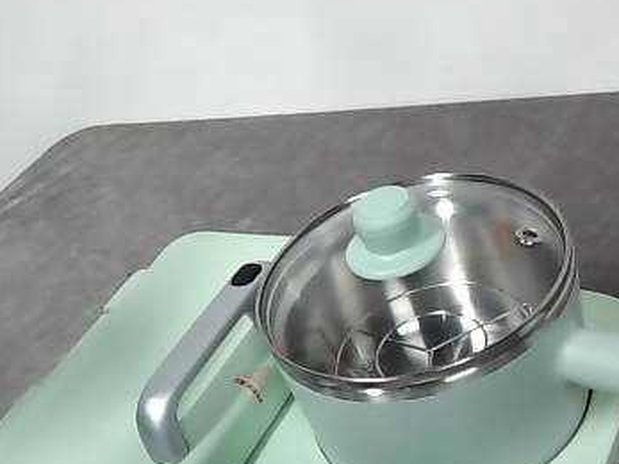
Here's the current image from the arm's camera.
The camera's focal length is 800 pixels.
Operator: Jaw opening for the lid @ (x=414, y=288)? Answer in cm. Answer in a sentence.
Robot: In reality, the lid @ (x=414, y=288) is 9.8 centimetres wide.
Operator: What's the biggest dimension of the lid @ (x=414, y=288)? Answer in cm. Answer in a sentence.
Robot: Based on the photo, the length of the lid @ (x=414, y=288) is estimated at 14.9 centimetres.
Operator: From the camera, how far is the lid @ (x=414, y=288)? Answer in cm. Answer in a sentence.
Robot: Measured from the camera, the lid @ (x=414, y=288) is 38.4 centimetres away.
